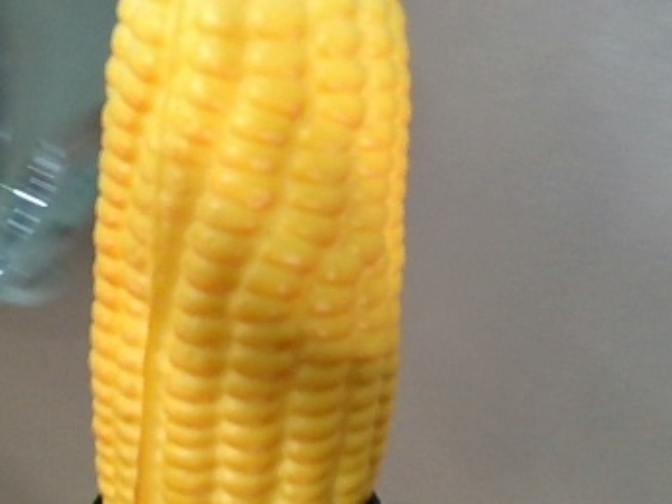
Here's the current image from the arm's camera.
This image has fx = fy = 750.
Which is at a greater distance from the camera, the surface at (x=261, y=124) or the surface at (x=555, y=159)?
That would be the surface at (x=555, y=159).
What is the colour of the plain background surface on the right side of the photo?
The background surface is grey.
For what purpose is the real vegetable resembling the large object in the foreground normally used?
Eating as food
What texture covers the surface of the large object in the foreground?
Rows of rounded, raised bumps
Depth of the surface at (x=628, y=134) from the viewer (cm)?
About 31.2 cm.
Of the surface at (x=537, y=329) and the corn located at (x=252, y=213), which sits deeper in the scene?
It would be the surface at (x=537, y=329).
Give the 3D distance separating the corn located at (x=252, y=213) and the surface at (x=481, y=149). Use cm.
Roughly 24.8 cm in a straight line.
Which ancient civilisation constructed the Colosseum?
The Colosseum was constructed by the ancient Romans.
